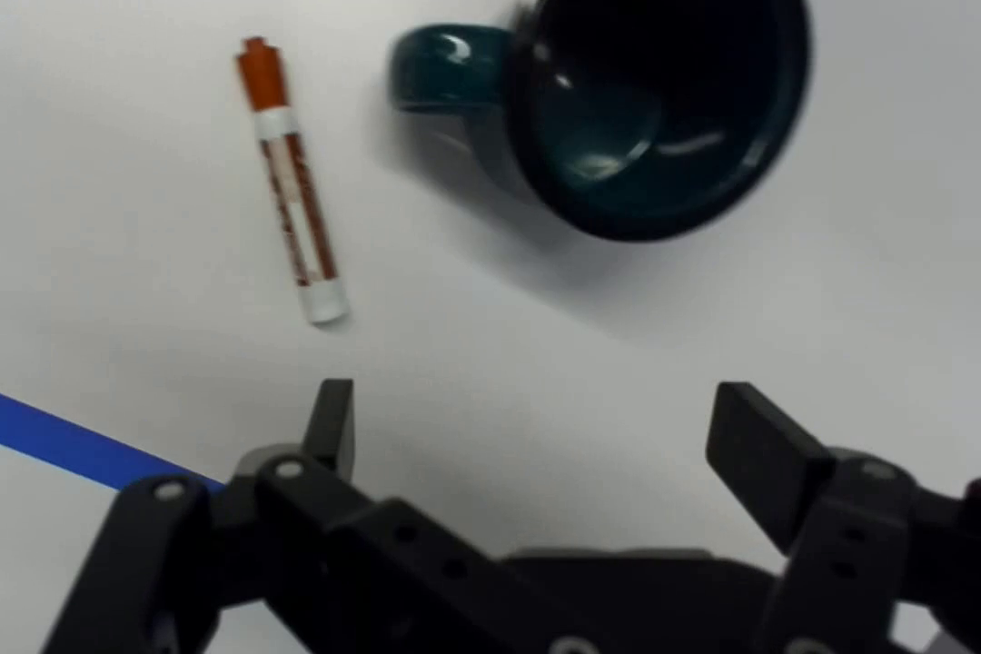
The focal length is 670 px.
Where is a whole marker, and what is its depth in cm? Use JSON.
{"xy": [296, 195], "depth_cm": 28.1}
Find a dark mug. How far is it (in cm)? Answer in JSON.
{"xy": [636, 204], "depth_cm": 22.7}
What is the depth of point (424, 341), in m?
0.31
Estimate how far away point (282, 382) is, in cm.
31.3
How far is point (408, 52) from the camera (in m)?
0.22
